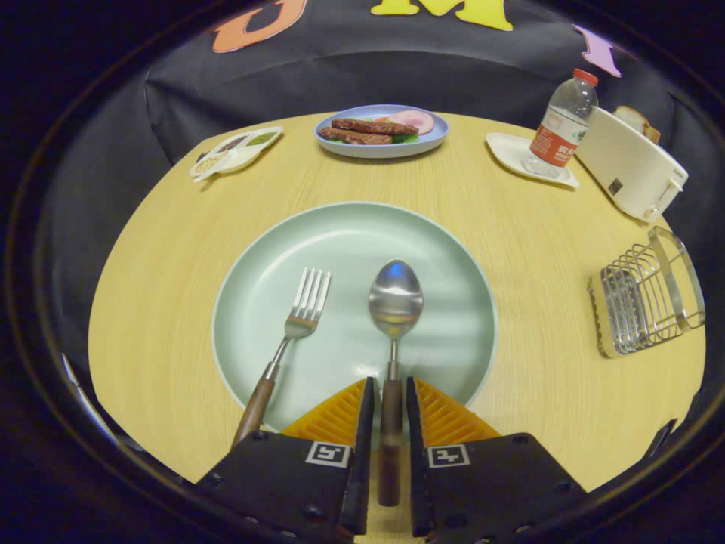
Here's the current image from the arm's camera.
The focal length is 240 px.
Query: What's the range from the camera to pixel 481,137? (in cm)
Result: about 33.6 centimetres
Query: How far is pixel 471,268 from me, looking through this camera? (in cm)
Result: about 16.7 centimetres
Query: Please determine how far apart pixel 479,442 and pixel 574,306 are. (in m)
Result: about 0.190 metres
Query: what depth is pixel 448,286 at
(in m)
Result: about 0.177 metres
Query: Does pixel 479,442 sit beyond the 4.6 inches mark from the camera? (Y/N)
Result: N
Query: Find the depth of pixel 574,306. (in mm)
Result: about 160 millimetres
